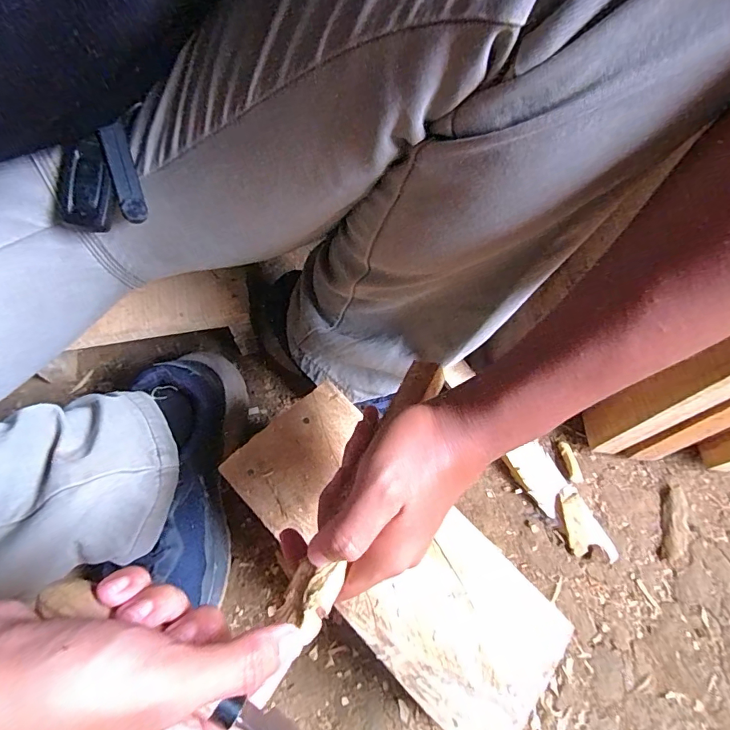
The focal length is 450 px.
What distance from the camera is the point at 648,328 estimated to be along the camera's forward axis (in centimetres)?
18.0

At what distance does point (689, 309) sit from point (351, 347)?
25.8 cm

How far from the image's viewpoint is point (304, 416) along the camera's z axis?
1.255 feet

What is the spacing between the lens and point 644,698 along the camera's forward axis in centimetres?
41.3

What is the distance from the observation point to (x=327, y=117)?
197 millimetres

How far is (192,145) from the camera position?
0.262 m

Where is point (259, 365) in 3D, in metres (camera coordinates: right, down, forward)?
(-0.126, 0.000, 0.543)

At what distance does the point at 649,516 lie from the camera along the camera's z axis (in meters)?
0.492

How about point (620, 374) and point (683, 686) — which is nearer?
point (620, 374)

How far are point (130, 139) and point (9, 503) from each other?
24.9 centimetres

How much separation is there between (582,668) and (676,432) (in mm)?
243

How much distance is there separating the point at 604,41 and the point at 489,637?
346 millimetres

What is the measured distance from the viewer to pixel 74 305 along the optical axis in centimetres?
34.2

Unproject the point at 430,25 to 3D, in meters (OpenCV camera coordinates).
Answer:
(0.022, -0.113, 0.151)

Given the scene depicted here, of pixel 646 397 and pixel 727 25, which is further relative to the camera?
pixel 646 397

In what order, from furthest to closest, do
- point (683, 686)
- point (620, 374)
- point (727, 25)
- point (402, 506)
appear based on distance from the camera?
1. point (683, 686)
2. point (402, 506)
3. point (620, 374)
4. point (727, 25)

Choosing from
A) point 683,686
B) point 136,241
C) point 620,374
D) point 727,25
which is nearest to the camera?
point 727,25

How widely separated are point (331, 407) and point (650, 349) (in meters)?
0.251

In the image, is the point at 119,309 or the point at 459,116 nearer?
the point at 459,116

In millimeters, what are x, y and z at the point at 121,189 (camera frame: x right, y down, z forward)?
(-152, -110, 283)

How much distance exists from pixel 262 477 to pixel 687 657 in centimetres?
44.0

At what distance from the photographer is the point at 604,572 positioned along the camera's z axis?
0.465 meters

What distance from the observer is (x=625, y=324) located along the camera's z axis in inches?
7.19
